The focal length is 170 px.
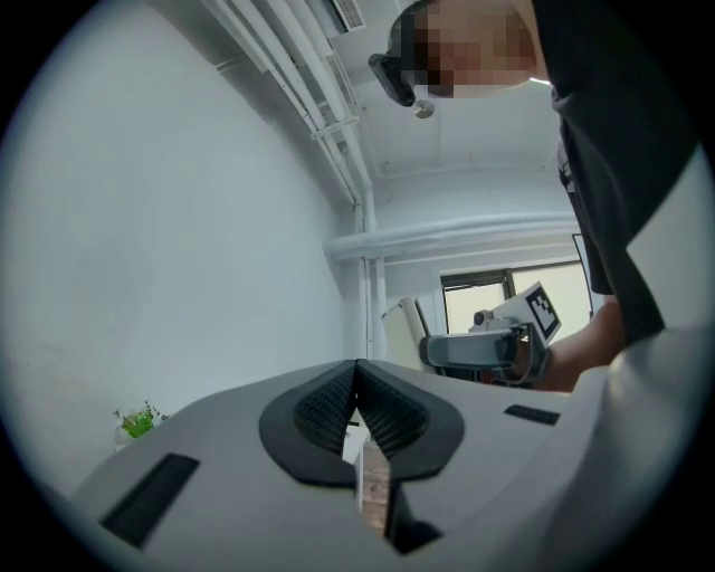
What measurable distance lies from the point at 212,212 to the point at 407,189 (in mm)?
2191

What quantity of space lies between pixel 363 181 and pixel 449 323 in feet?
6.413

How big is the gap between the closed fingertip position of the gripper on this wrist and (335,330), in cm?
180.5

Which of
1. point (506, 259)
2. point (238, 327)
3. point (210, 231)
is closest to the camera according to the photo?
point (210, 231)

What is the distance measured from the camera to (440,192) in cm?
192.9

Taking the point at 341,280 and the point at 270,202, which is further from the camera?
the point at 341,280

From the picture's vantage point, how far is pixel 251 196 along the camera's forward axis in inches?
34.52

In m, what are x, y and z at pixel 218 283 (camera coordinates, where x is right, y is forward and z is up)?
(-0.660, 0.670, 0.008)

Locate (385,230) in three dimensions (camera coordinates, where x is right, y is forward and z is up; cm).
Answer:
(27.6, 156.2, 52.2)

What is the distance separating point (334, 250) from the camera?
1742 mm

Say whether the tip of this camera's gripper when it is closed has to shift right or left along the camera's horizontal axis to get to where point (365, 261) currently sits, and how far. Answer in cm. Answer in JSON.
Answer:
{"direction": "right", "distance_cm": 9.1}

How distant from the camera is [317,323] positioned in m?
1.504

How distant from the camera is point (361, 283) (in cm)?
188.1

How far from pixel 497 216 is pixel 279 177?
1.987m

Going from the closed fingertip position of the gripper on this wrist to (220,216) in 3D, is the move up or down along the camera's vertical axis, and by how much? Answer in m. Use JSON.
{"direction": "up", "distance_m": 0.404}

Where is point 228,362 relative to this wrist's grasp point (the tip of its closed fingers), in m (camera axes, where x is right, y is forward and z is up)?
(-0.629, 0.545, -0.322)

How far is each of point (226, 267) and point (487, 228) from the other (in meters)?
2.067

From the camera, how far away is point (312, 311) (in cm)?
144.0

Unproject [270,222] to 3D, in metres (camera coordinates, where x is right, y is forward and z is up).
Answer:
(-0.588, 1.038, 0.424)

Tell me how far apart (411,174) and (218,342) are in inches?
108.02

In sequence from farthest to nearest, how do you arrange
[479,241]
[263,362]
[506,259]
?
[506,259], [479,241], [263,362]

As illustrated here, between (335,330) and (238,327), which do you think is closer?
(238,327)

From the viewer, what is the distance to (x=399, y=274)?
2.038m

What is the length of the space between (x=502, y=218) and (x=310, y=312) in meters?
2.020

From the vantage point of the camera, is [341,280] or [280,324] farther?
[341,280]

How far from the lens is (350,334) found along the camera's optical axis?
6.651 feet

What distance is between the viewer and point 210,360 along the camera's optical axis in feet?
1.873
